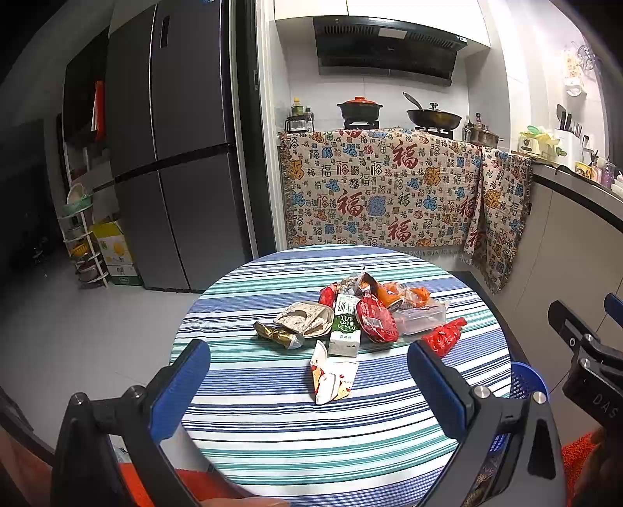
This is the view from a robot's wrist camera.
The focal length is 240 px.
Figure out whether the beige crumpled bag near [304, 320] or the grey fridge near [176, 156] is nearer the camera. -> The beige crumpled bag.
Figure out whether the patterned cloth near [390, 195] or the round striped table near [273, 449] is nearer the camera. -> The round striped table.
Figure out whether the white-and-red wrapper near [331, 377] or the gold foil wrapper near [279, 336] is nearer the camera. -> The white-and-red wrapper.
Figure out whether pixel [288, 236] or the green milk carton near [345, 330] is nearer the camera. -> The green milk carton near [345, 330].
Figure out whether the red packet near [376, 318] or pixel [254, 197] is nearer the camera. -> The red packet near [376, 318].
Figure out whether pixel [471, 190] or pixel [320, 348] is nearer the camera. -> Pixel [320, 348].
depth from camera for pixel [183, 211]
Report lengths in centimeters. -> About 116.0 cm.
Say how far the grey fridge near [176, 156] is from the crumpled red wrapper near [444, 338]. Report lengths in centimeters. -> About 132.3 cm.
